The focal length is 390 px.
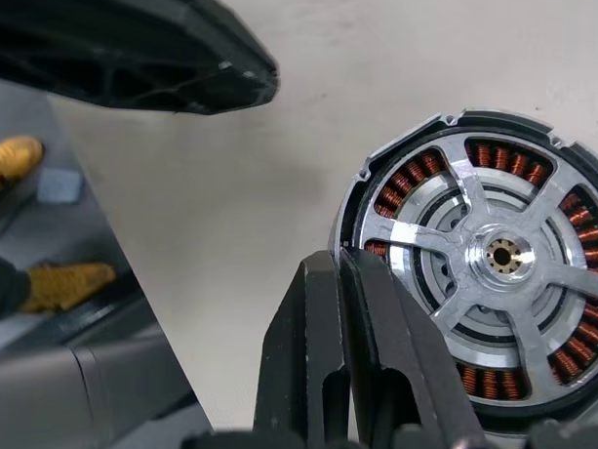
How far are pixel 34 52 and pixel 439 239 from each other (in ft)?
0.340

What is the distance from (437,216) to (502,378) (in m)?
0.044

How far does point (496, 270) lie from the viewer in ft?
0.329

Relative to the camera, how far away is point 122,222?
14.3 cm

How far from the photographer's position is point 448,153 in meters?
0.109

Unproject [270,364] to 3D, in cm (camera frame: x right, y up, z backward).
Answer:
(-0.5, -2.3, -6.2)

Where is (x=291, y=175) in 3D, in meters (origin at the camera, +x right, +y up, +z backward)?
(-0.003, 0.019, -0.151)

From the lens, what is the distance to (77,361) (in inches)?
12.37

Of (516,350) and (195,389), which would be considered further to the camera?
(195,389)

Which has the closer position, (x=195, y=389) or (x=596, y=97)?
(x=195, y=389)

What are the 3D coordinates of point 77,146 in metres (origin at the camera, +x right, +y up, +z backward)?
(-0.089, 0.031, -0.151)

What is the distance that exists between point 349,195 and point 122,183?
0.302ft

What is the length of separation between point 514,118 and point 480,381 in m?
0.074

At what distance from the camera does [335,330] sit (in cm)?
6.6

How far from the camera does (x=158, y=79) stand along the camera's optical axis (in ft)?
0.302

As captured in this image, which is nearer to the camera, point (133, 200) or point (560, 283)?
point (560, 283)

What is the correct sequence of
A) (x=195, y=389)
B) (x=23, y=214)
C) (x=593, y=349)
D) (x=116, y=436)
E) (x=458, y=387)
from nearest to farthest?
(x=458, y=387)
(x=593, y=349)
(x=195, y=389)
(x=116, y=436)
(x=23, y=214)

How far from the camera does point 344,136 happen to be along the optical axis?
15.8 centimetres

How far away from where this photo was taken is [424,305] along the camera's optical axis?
0.332ft

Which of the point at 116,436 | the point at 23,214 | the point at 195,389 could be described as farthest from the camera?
the point at 23,214

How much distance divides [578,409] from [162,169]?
0.490 ft

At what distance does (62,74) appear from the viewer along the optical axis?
85mm

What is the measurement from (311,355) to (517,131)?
93 millimetres
